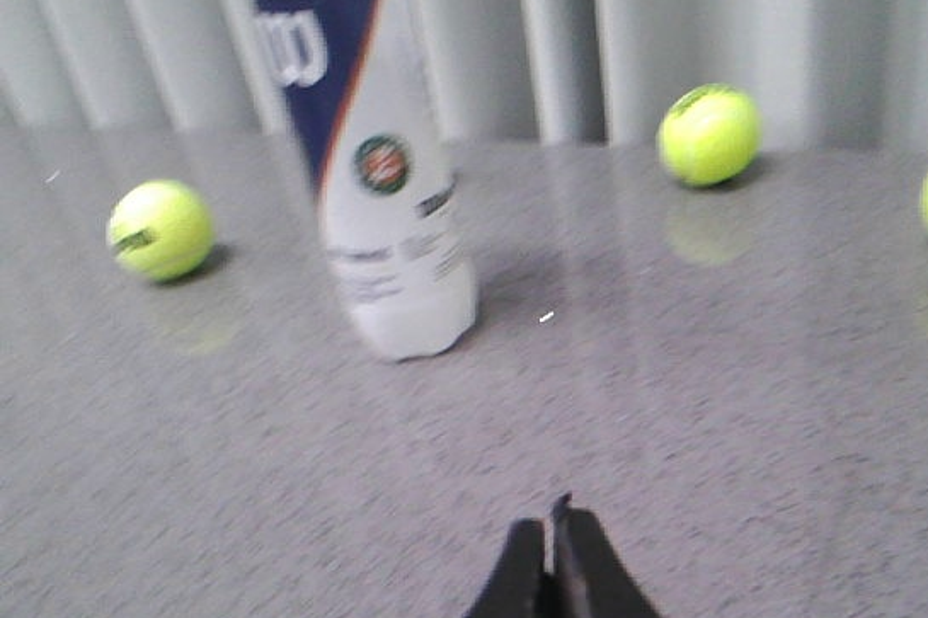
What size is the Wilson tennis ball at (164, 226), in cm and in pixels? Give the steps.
Actual span ~ 7.2 cm
Opposite edges: (124, 267), (198, 194)
Apparent span = sqrt((198 - 124)**2 + (267 - 194)**2) = 104 px
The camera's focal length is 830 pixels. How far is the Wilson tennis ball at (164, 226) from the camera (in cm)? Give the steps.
Depth = focal length * actual span / apparent span = 830 * 7.2 / 104 = 57.5 cm
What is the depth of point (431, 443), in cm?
39.6
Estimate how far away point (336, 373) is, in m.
0.464
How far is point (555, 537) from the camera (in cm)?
10.7
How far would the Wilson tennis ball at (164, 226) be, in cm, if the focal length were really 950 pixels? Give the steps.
Depth = focal length * actual span / apparent span = 950 * 7.2 / 104 = 65.8 cm
